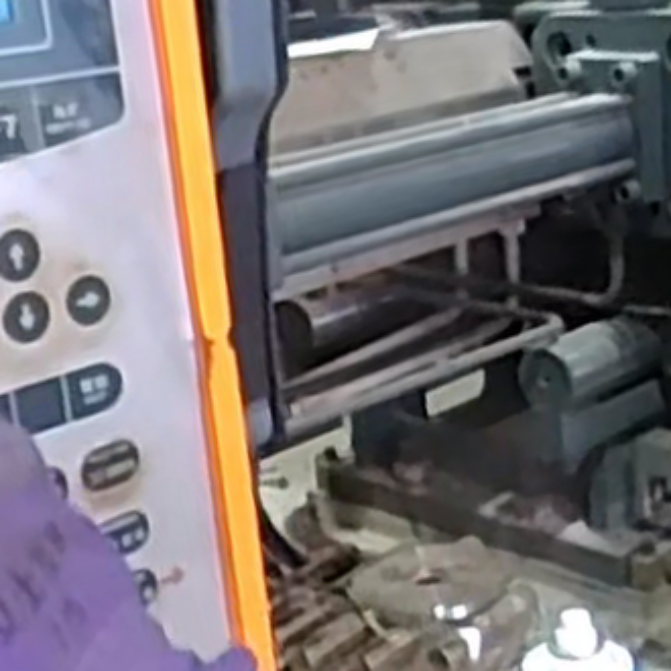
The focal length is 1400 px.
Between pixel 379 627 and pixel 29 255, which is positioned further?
pixel 379 627

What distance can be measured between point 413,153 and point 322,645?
386 millimetres

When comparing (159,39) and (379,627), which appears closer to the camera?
(159,39)

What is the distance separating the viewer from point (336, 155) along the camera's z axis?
3.098 ft

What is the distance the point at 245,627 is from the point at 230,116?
0.610 feet

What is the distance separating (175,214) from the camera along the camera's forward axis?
1.589ft

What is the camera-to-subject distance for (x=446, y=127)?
99.2cm

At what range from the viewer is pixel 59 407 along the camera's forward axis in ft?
1.54

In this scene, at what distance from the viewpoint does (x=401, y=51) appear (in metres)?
1.11

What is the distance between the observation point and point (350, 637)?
3.517ft

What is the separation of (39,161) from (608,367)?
75.7 cm

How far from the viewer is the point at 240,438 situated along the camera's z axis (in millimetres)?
507

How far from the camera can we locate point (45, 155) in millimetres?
449

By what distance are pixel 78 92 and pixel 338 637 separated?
699 mm

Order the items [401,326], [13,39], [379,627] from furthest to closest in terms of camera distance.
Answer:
[401,326] > [379,627] > [13,39]

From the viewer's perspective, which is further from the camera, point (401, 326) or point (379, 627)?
point (401, 326)

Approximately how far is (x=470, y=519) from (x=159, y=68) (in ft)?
2.97

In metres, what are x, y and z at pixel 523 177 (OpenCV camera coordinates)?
(0.137, -0.115, 1.013)

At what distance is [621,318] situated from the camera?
115.9cm

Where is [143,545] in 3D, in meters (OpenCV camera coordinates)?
(-0.067, 0.074, 0.498)

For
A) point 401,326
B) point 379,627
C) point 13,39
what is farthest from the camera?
point 401,326

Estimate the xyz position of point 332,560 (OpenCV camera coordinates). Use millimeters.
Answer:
(-2, 193, 1209)

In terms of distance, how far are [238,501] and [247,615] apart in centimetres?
4.4
